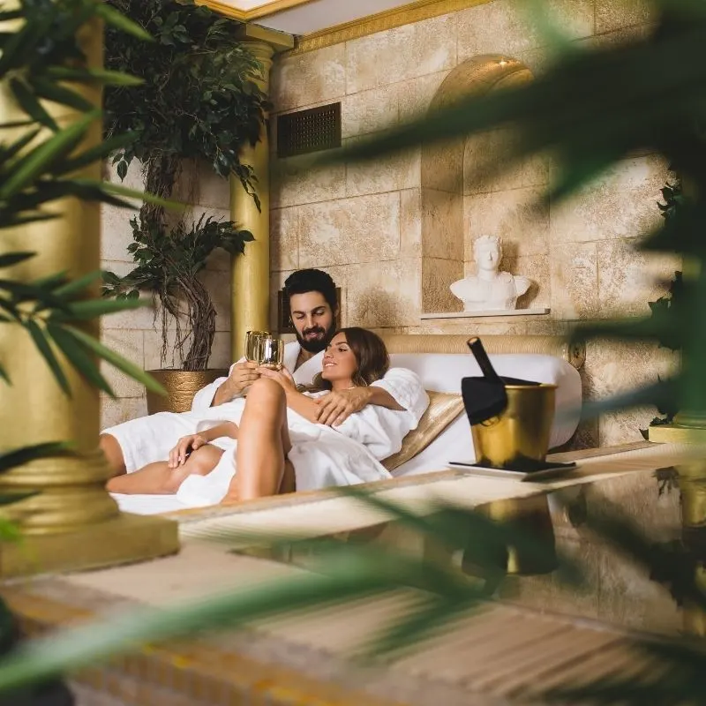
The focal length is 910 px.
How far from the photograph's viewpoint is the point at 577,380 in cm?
443

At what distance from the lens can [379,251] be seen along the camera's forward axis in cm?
553

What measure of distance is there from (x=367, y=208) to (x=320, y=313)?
1246 mm

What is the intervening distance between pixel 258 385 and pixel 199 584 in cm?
185

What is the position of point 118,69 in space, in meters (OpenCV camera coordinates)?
(-1.36, -1.65, 5.27)

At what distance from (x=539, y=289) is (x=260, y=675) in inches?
194

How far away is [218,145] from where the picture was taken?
5.45 m

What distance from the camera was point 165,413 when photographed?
3812mm

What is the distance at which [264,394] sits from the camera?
105 inches

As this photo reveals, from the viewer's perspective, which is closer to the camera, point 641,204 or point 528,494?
point 528,494

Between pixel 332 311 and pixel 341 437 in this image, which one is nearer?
pixel 341 437

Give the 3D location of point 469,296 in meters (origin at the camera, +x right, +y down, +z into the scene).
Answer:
(0.66, -0.32, 5.10)

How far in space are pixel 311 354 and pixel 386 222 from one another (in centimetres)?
115

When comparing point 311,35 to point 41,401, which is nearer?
point 41,401

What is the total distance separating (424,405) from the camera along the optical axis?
3.78 m

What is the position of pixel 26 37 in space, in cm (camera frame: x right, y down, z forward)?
(-23, -22, 64)

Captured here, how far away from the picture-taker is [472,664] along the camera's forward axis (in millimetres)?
611

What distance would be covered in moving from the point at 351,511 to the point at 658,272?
3.29ft

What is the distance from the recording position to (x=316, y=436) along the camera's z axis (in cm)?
337

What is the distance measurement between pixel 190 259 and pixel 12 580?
4.62 m

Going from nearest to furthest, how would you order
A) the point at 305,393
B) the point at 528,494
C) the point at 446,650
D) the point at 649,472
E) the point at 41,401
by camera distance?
the point at 446,650, the point at 41,401, the point at 528,494, the point at 649,472, the point at 305,393

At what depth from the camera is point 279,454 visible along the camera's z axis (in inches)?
106

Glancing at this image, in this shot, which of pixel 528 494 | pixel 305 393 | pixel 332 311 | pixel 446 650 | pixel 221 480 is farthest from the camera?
pixel 332 311
